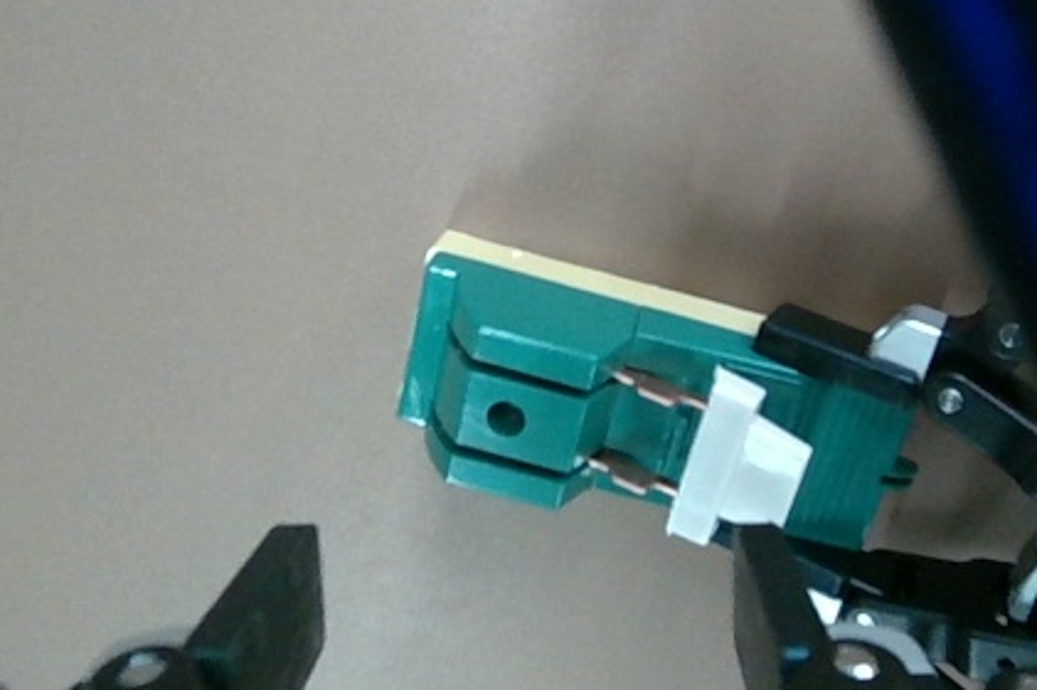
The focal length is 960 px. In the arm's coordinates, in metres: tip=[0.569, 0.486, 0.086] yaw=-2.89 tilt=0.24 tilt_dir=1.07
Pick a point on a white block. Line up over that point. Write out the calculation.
White block: at (742, 464)
Spot straight below the gripper: (569, 441)
Gap right in the image ≈ 0.038 m
Gap up in the image ≈ -0.005 m
Image right, in the arm's axes = (cos(yaw), sin(yaw)) = (cos(-2.89), sin(-2.89)) = (-0.969, -0.249)
Image up, in the arm's axes = (-sin(yaw), cos(yaw)) = (0.249, -0.969)
Move = gap right × image right + gap up × image up = 0.038 × (-0.969, -0.249) + (-0.005) × (0.249, -0.969) = (-0.038, -0.005) m
Goal = tip + move = (0.569, 0.486) + (-0.038, -0.005) = (0.531, 0.481) m
Length of the move = √((-0.038)² + (-0.005)²) = 0.038 m
Lined up before moving (within 0.02 m)? 0.038 ≥ 0.02, so no
